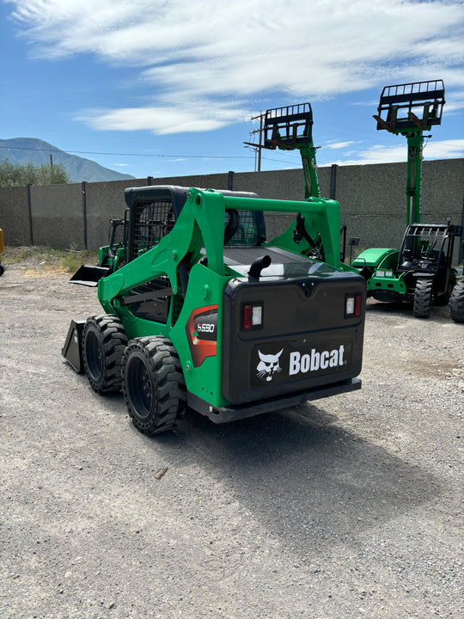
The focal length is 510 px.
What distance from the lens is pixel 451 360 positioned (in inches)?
278

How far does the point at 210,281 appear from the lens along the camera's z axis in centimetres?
373

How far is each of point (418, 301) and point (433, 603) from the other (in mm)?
8205

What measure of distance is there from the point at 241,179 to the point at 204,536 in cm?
1615

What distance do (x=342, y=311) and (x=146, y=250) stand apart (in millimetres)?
2122

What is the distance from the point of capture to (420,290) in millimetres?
10133

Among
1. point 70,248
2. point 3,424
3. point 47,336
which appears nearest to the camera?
point 3,424

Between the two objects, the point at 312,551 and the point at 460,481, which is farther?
the point at 460,481

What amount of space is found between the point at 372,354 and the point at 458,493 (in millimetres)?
3888

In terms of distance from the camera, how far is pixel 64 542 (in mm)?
2979

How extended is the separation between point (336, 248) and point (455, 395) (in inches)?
91.2

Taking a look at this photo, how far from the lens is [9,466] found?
153 inches

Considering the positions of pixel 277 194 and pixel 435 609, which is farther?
pixel 277 194

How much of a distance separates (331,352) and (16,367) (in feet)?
13.4

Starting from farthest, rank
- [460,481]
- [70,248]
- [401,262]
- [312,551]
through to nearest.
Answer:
[70,248] → [401,262] → [460,481] → [312,551]

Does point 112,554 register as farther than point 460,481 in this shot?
No

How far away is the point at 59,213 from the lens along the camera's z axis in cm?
2359

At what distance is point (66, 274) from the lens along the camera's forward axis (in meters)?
16.1

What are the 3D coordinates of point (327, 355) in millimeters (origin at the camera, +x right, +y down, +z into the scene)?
(782, 375, 4160)

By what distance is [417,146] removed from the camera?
11.4m

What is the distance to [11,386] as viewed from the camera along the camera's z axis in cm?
561

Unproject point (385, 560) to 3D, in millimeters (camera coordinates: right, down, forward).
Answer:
(858, 1401, 2852)

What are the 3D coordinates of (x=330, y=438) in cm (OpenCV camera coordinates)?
(86, 113, 444)
